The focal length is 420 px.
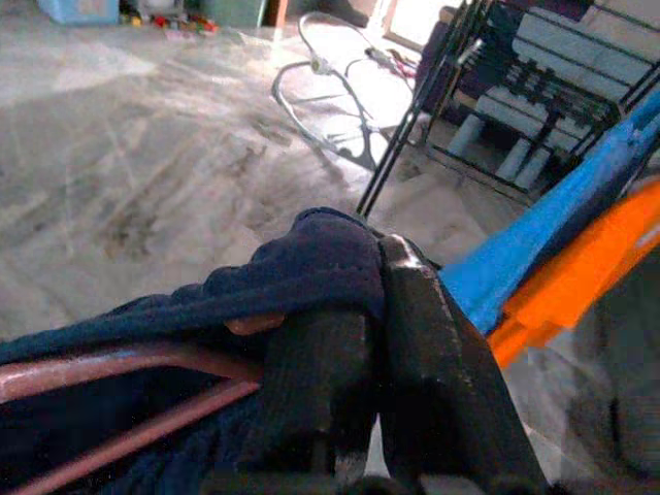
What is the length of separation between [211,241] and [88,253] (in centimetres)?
28.9

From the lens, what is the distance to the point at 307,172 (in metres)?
1.467

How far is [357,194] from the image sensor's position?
1.460 m

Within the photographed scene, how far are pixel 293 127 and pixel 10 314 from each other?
1.141 metres

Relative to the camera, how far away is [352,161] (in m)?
1.533

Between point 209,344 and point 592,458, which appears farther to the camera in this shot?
point 592,458

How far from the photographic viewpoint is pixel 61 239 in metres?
0.987

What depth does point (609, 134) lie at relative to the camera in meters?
0.530

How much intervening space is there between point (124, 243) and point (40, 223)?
0.650 feet

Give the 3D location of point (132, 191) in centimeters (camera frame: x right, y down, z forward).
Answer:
(-55.3, -14.2, 116.2)

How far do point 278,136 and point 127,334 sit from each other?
1.583 metres

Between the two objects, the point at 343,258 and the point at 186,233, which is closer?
the point at 343,258

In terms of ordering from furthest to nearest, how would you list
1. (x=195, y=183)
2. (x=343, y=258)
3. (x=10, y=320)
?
(x=195, y=183)
(x=10, y=320)
(x=343, y=258)

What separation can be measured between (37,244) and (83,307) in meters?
0.211

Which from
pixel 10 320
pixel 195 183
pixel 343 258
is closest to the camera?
pixel 343 258

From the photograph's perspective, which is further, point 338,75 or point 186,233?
point 338,75

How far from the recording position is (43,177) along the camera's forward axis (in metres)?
1.104

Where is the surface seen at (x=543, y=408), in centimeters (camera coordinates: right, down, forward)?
(53.0, 41.4, 103.3)

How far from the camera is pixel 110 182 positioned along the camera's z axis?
1.165 meters

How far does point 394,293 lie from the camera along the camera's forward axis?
0.068 m

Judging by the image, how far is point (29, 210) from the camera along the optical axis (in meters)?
1.017

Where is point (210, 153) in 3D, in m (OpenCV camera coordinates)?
(-0.399, -0.298, 1.392)

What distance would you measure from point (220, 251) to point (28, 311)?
0.428 m
